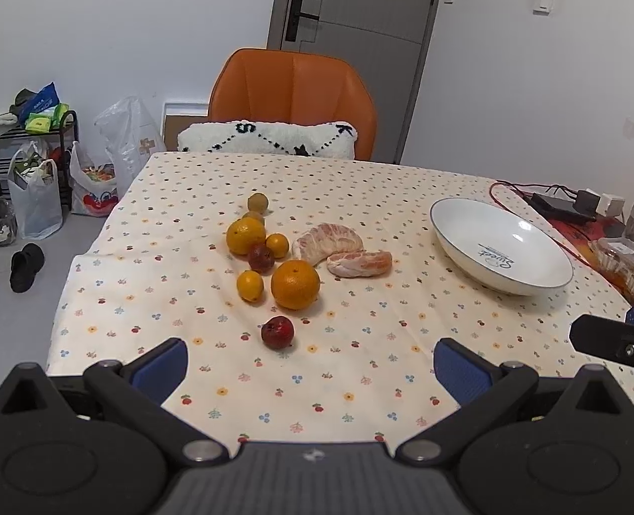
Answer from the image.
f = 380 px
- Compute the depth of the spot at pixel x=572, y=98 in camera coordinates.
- Maybe 99 centimetres.
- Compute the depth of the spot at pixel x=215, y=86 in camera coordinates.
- Maybe 88 centimetres.
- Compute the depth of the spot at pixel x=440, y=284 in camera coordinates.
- Maybe 39 centimetres.
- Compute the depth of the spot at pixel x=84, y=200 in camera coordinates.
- Maybe 162 centimetres.
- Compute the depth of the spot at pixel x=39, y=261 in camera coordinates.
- Maybe 129 centimetres.
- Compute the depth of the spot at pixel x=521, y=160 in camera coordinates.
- Maybe 127 centimetres.
